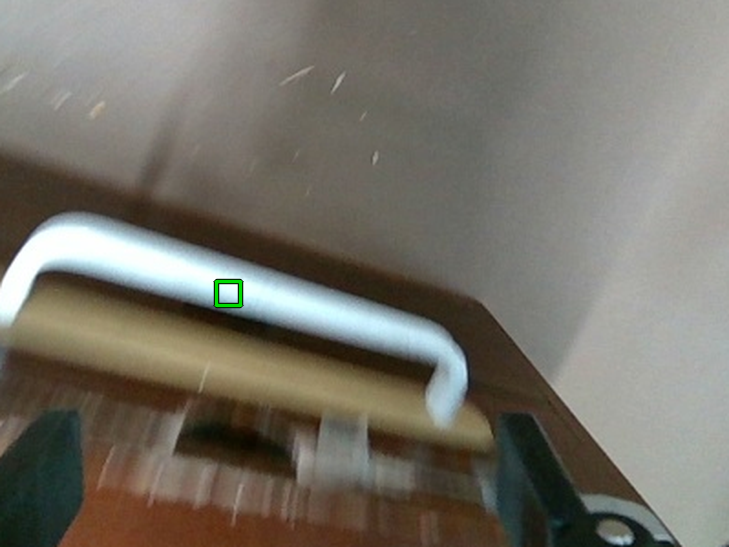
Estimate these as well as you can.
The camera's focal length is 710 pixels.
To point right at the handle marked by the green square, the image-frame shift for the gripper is up.
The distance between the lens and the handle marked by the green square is 24 cm.
